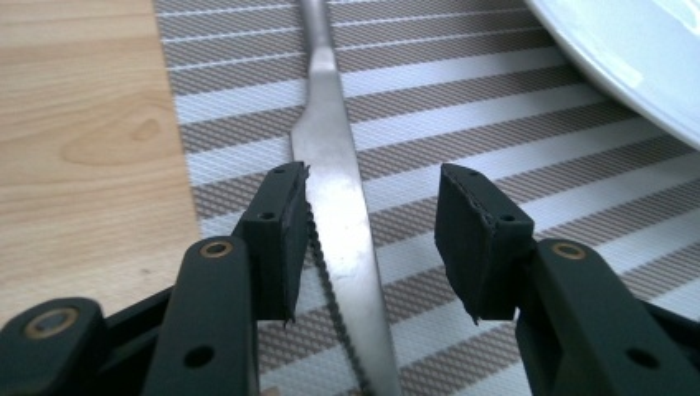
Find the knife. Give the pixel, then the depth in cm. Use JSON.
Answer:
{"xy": [331, 165], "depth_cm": 11.6}

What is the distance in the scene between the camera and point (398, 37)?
15.0 centimetres

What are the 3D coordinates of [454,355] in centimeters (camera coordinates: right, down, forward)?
(3.0, 4.6, 10.4)

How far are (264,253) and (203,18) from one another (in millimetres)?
106

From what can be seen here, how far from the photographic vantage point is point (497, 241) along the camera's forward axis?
0.238 ft

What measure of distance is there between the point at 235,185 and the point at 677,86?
0.20 m

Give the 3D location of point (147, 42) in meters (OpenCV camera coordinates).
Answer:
(-0.072, -0.055, 0.126)

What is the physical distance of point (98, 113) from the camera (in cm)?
11.2

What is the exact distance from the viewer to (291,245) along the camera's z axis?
0.265 feet

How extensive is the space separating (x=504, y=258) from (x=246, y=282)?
0.05 metres

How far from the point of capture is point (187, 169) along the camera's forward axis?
0.363ft

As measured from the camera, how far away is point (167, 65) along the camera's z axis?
0.12 m

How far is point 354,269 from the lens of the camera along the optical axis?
0.347 feet

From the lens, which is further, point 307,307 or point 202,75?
point 202,75

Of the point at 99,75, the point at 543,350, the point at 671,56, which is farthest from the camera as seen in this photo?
the point at 671,56

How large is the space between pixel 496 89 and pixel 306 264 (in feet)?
0.35

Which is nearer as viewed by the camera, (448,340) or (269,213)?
(269,213)

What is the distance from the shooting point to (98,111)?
0.369 feet
